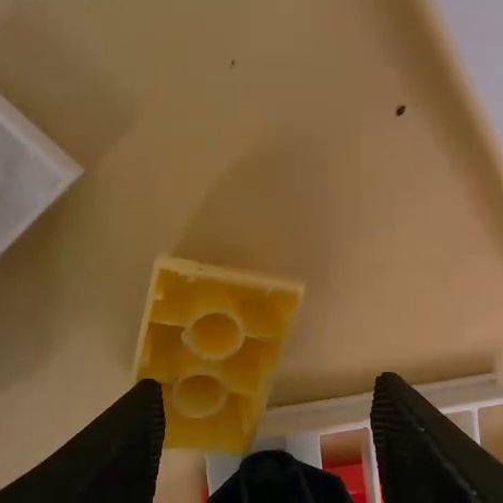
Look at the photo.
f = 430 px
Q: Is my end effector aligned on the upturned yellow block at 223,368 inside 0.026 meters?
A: Yes.
